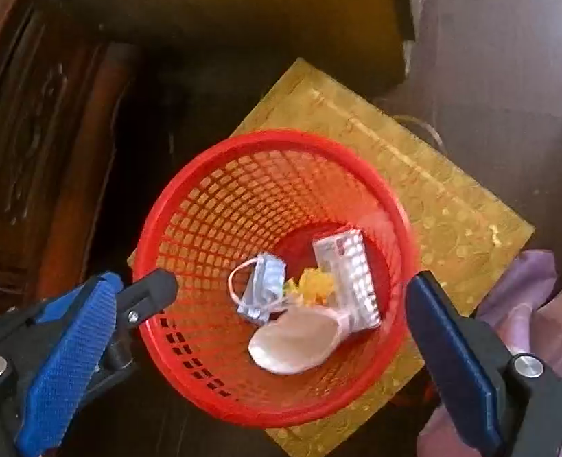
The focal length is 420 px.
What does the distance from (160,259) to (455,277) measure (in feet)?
0.94

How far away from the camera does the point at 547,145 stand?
53.2cm

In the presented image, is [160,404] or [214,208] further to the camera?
[160,404]

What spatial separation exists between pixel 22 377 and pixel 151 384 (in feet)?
2.31

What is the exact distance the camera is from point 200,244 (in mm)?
387

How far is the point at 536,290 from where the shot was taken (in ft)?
1.60

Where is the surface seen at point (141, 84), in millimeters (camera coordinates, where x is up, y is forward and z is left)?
(232, 634, 228)

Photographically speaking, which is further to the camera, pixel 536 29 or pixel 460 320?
pixel 536 29

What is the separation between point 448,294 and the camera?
0.41 m

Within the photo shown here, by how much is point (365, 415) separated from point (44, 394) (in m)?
0.40

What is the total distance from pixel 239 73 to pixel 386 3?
1.139 feet

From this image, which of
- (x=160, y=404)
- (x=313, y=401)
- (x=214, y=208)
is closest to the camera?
(x=313, y=401)

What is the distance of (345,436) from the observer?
0.41m

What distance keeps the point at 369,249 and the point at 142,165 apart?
511 mm

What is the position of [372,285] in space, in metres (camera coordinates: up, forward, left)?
(-0.059, 0.425, -0.094)

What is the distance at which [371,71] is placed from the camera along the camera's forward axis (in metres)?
0.62

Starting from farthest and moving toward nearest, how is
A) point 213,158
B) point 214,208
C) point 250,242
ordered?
point 250,242 → point 214,208 → point 213,158

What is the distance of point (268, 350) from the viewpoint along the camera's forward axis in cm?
37.3

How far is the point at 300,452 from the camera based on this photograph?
0.43m

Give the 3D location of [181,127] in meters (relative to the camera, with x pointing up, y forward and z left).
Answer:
(0.186, 0.754, 0.185)

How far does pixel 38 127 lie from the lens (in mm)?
465

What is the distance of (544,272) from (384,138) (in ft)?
0.95
